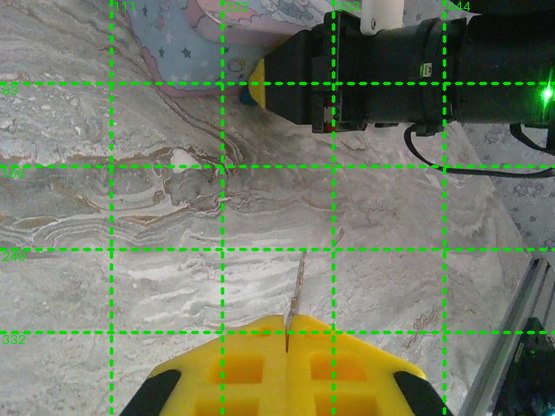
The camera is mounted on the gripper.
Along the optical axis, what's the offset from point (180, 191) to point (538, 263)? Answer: ~0.407 m.
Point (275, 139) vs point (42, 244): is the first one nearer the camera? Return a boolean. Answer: False
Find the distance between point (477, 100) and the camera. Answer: ~0.160 m.
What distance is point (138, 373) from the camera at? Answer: ~0.168 m.
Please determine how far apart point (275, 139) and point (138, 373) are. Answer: ~0.205 m.
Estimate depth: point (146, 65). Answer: ~0.243 m.
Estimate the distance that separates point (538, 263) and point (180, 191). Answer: ~0.697 m.
